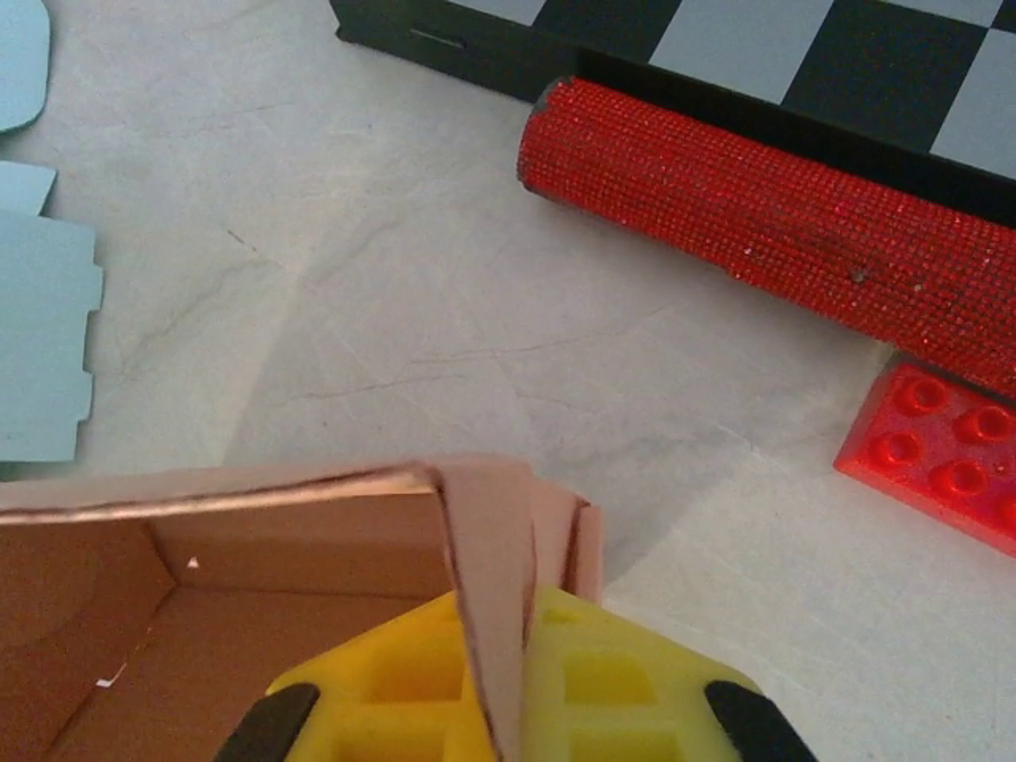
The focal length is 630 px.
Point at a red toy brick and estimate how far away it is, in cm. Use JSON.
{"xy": [929, 443], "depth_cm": 16.3}
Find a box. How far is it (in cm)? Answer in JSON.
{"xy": [164, 594], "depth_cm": 19.9}
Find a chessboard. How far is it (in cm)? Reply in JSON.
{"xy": [894, 94], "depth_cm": 16.6}
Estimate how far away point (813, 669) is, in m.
0.17
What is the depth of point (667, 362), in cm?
20.2
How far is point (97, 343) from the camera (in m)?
0.25
